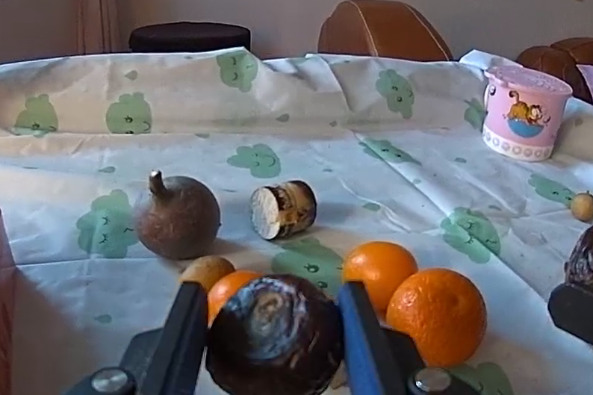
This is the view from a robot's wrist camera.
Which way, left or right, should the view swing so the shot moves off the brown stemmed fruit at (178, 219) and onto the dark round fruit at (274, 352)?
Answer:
right
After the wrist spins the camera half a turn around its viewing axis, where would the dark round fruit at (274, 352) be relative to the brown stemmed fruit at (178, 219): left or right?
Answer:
left
